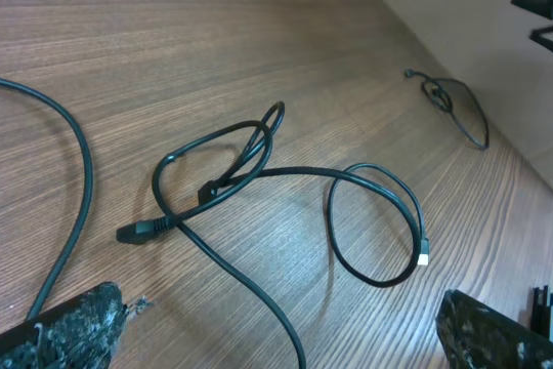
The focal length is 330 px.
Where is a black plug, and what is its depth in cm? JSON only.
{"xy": [135, 234], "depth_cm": 24.0}
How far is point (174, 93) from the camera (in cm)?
34.3
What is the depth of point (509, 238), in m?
0.553
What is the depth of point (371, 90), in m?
0.560
